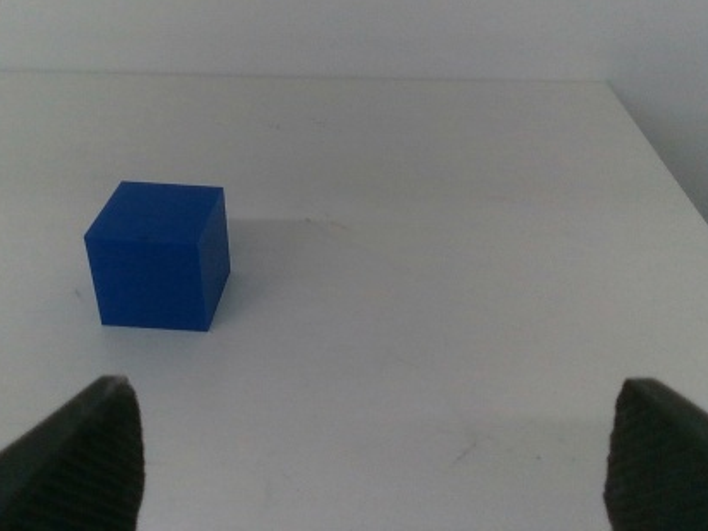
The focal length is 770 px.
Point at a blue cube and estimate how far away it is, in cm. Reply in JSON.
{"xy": [157, 256], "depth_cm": 33.8}
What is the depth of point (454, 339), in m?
0.361
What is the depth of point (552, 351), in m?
0.354
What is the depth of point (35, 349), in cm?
35.2
